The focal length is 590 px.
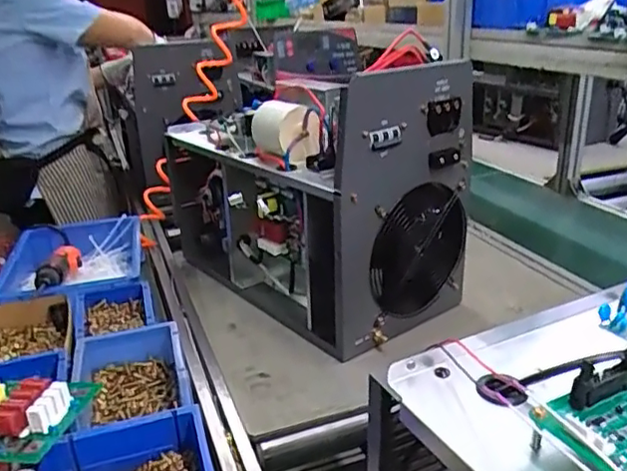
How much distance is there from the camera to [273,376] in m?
0.80

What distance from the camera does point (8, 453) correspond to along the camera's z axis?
1.761 ft

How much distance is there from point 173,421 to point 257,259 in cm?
45.4

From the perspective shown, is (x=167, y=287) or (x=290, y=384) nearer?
(x=290, y=384)

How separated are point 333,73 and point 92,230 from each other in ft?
2.57

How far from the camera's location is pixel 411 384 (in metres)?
0.38

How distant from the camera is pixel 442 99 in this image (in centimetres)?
77.4

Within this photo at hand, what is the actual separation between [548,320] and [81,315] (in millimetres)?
648

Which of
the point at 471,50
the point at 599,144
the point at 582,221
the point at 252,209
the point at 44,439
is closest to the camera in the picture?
the point at 44,439

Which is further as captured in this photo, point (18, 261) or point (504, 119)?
point (504, 119)

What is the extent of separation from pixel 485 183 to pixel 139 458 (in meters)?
1.20

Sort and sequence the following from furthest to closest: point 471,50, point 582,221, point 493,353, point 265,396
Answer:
1. point 582,221
2. point 471,50
3. point 265,396
4. point 493,353

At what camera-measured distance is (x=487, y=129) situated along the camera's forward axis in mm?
2007

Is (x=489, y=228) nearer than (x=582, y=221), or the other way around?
(x=489, y=228)

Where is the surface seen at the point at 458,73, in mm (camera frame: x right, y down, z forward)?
(192, -215, 781)

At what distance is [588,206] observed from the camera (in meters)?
1.33

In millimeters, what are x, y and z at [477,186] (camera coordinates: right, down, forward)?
(427, -128, 1530)

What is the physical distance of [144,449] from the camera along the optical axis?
57.3cm

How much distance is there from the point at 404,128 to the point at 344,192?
118mm

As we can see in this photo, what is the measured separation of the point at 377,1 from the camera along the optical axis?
155.4cm

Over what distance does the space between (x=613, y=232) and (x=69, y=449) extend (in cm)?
113.7

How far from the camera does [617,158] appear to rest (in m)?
1.75

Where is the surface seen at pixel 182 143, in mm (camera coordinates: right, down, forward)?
(-230, -163, 1040)
